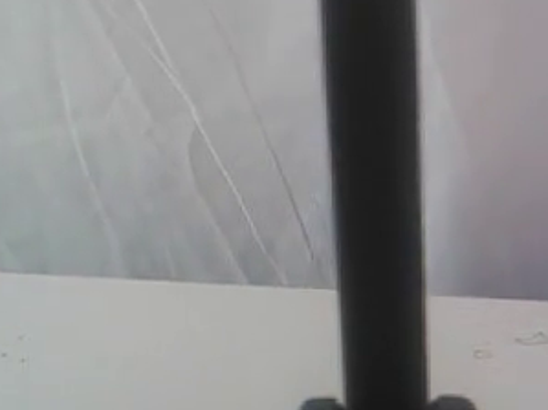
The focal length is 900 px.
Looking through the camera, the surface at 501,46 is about 48.1 cm away.
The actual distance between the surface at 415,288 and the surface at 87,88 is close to 63.7 cm.
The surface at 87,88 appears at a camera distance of 70.4 cm.
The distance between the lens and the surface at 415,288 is 9.4 cm.
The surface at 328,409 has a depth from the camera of 11.2 cm.
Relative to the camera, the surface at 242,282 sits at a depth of 75.0 cm.
